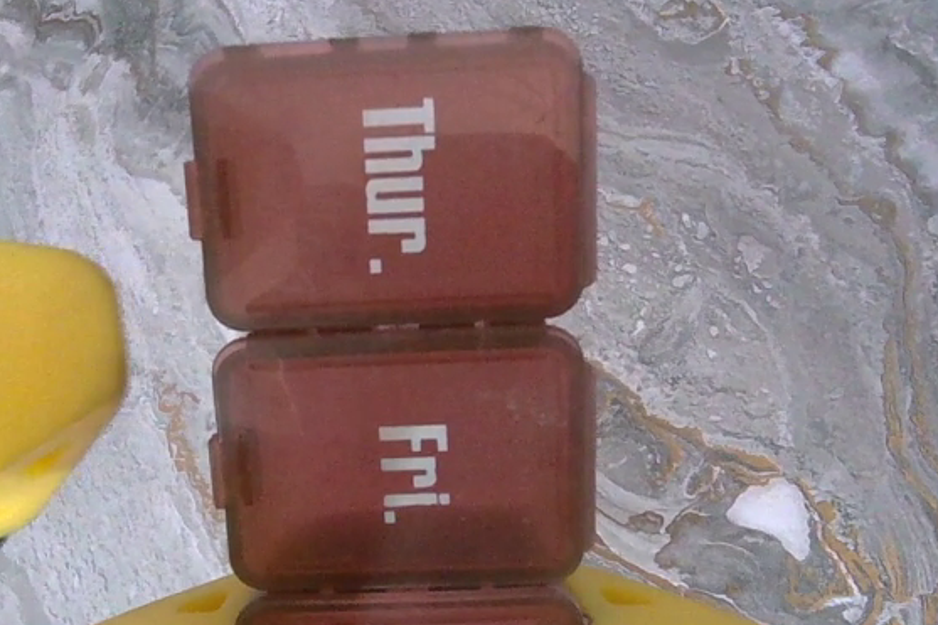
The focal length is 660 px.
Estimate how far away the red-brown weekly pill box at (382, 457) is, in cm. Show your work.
True size ≈ 4.0 cm
Edge pixels: (213, 463), (593, 451)
Size in pixels = √((593 − 213)² + (463 − 451)²) = 380 px
Distance from the camera = focal length × true size / size in pixels = 660 × 4.0 / 380 = 6.9 cm
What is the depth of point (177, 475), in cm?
26.2
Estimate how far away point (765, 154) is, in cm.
20.0
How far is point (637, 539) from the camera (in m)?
0.193
